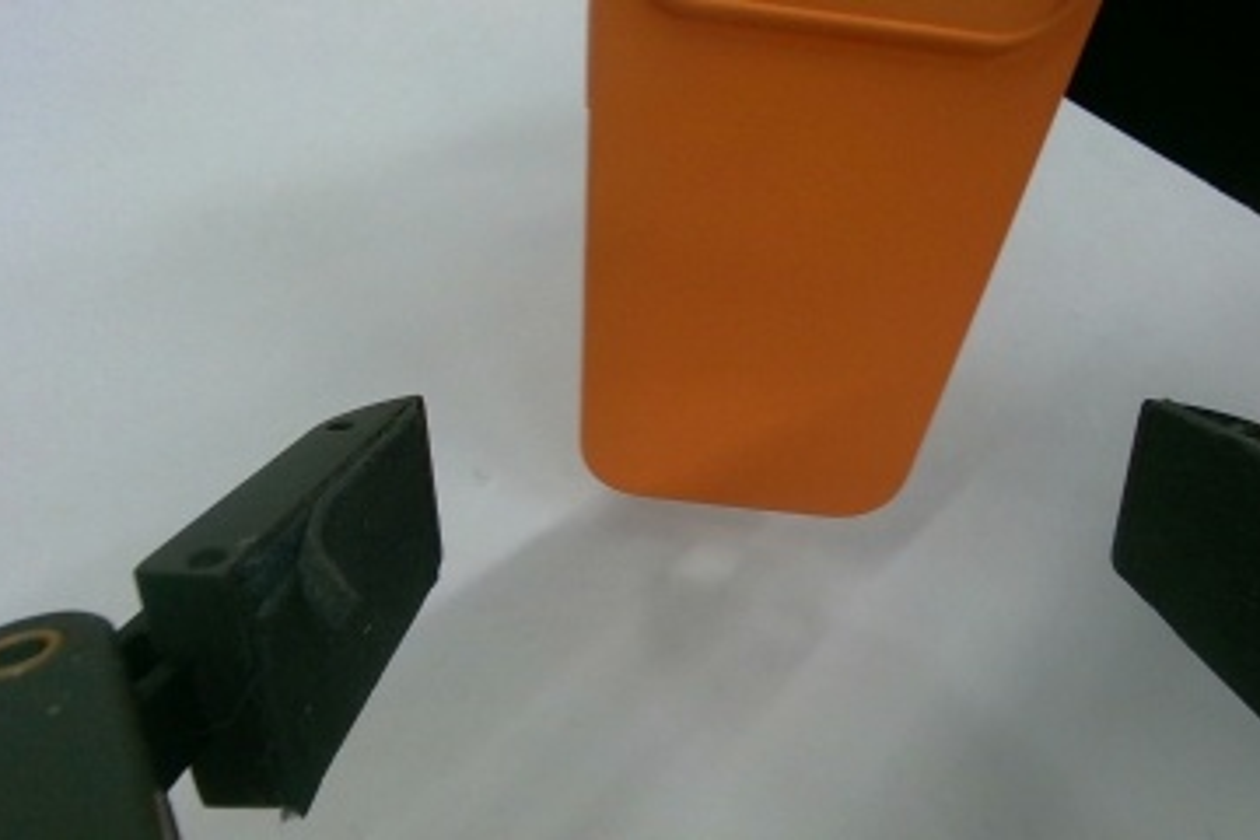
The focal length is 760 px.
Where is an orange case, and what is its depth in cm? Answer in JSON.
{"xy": [817, 131], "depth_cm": 12.1}
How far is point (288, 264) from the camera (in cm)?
21.9
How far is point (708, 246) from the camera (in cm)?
13.3
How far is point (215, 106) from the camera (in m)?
0.251
